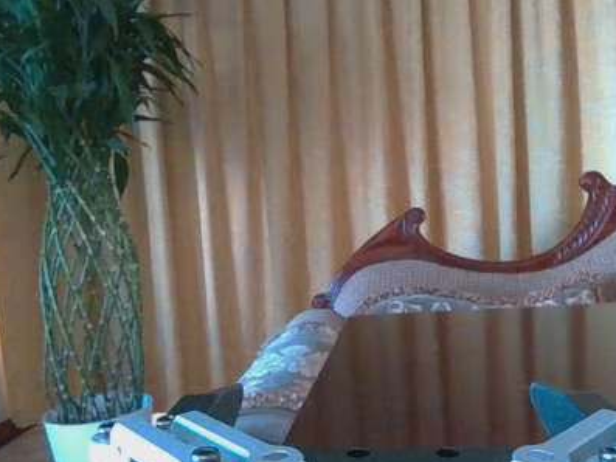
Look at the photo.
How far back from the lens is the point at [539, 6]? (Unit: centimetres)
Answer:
About 230.5 cm
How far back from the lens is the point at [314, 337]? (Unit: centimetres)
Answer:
About 156.2 cm
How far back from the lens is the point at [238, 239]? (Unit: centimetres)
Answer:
About 256.8 cm
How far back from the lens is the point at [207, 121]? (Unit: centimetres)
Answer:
About 255.0 cm
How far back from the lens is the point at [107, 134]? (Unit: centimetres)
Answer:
About 191.1 cm
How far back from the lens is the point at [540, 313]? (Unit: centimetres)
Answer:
About 70.8 cm
